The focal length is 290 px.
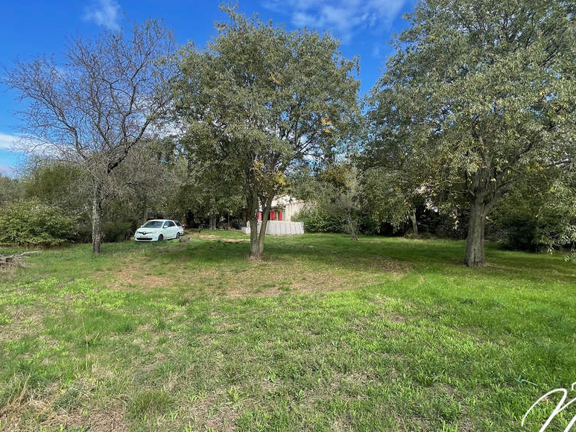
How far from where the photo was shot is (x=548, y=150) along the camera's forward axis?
761cm

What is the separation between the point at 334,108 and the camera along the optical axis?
9.61 metres

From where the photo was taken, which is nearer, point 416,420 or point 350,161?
point 416,420

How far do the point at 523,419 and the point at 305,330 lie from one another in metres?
2.67

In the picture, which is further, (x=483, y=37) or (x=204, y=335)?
(x=483, y=37)

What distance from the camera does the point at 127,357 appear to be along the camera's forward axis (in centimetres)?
355

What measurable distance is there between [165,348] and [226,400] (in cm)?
149

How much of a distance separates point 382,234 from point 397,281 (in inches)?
750

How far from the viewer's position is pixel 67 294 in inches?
251

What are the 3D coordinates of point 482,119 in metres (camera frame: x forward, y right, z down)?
(7.54, 4.96, -2.47)

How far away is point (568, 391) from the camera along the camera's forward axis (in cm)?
285

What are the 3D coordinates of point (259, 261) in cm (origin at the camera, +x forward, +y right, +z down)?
(1095, -107, 171)

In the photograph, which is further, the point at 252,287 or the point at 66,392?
the point at 252,287

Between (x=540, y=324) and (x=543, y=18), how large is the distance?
28.2 feet

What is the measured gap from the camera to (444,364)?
3370 millimetres

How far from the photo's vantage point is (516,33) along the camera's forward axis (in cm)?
881

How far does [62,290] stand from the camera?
6648mm

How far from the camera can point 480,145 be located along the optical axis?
311 inches

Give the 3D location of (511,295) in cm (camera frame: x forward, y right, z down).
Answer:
(633, 482, 171)

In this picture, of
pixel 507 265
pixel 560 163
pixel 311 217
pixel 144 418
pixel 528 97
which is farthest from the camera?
pixel 311 217

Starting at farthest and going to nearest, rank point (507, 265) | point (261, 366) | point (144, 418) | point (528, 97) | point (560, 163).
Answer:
point (507, 265) → point (560, 163) → point (528, 97) → point (261, 366) → point (144, 418)

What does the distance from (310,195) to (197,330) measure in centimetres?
619

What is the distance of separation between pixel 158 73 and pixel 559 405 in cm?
1418
